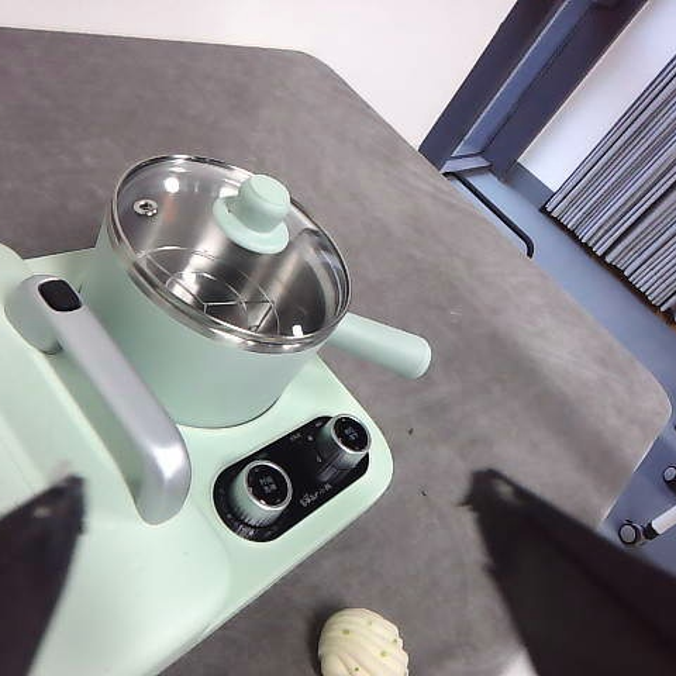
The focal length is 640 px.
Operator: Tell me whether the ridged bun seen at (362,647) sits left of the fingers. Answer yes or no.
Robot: No.
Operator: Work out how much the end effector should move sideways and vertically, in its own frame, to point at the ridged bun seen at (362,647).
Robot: Right: 4.7 centimeters; down: 23.5 centimeters.
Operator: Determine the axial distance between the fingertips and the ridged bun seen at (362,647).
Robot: 18.9 centimeters.
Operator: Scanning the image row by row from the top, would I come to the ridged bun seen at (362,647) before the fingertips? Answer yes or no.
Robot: No.
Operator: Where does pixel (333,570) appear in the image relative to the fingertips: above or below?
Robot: Below.
